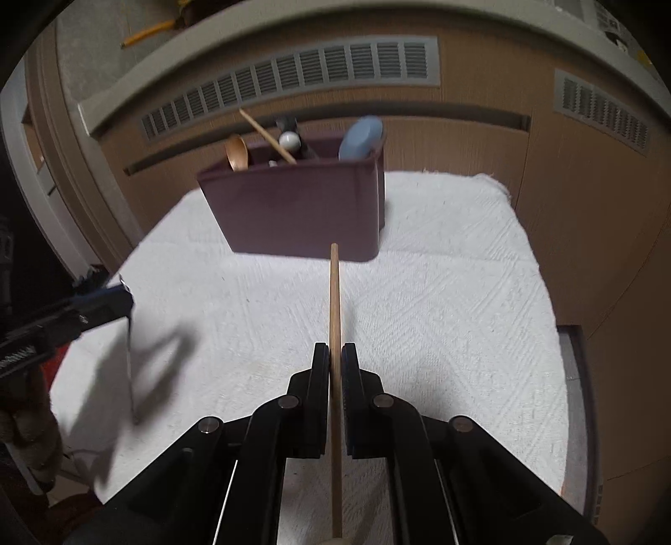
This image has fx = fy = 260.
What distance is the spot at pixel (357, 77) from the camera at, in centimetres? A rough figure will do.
28 centimetres
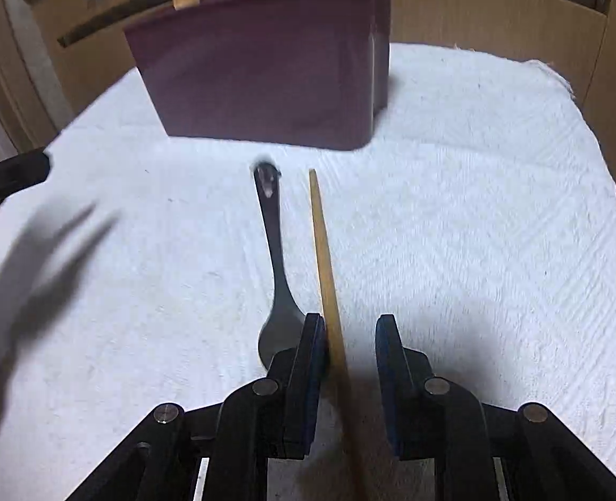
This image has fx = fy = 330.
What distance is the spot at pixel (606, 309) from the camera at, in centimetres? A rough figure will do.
11 centimetres
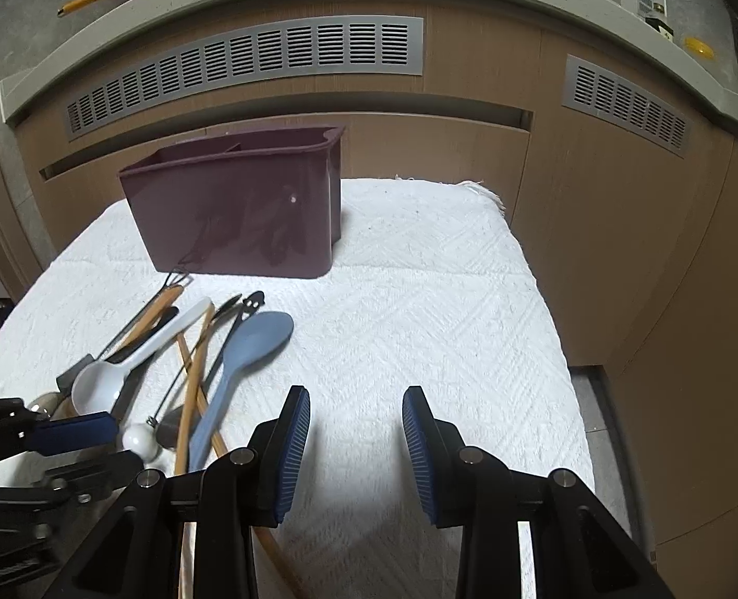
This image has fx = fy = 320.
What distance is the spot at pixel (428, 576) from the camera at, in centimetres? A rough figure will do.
10 centimetres
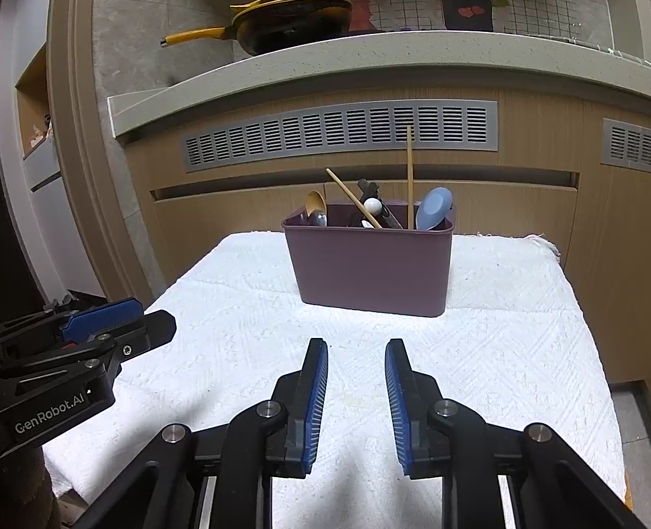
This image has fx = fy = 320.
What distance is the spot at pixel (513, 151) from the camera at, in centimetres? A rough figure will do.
41 centimetres
